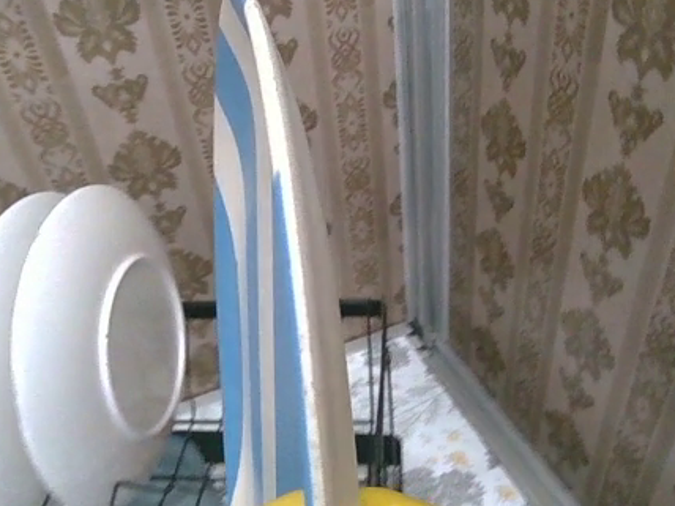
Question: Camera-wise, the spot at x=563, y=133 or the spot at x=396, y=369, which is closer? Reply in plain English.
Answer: When the spot at x=563, y=133 and the spot at x=396, y=369 are compared by distance to the camera, the closer is the spot at x=563, y=133.

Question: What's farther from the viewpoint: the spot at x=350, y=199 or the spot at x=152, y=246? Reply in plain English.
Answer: For the spot at x=350, y=199 versus the spot at x=152, y=246, the deeper object is the spot at x=350, y=199.

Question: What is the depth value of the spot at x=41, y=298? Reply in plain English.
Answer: From the look of it, the spot at x=41, y=298 is 28.9 cm from the camera.

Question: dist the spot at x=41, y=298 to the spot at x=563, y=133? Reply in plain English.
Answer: The straight-line distance between the spot at x=41, y=298 and the spot at x=563, y=133 is 38.5 cm.

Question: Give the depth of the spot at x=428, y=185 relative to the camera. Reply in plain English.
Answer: Relative to the camera, the spot at x=428, y=185 sits at a depth of 69.7 cm.

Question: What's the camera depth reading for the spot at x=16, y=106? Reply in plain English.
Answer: The camera depth at the spot at x=16, y=106 is 52.0 cm.

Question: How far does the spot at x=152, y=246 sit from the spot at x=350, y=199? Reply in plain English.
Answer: Between the spot at x=350, y=199 and the spot at x=152, y=246, the distance is 33.5 cm.

